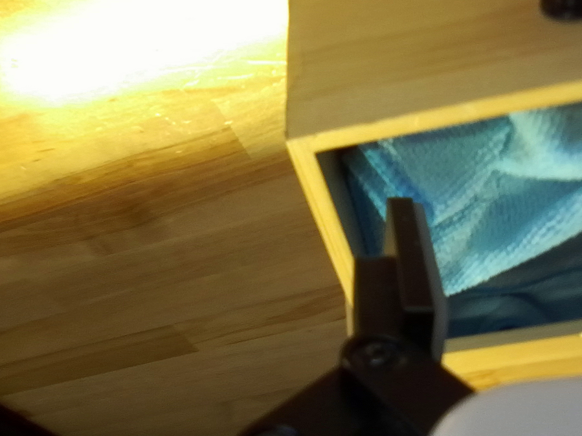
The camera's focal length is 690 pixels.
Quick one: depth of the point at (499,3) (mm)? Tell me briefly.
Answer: In camera coordinates, the point at (499,3) has a depth of 215 millimeters.
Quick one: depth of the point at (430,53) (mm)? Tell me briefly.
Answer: In camera coordinates, the point at (430,53) has a depth of 205 millimeters.
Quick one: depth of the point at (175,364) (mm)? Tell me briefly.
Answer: In camera coordinates, the point at (175,364) has a depth of 580 millimeters.
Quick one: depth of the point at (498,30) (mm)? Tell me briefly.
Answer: In camera coordinates, the point at (498,30) has a depth of 206 millimeters.
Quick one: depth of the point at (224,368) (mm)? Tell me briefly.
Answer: In camera coordinates, the point at (224,368) has a depth of 587 millimeters.
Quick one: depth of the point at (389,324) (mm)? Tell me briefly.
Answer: In camera coordinates, the point at (389,324) has a depth of 110 millimeters.
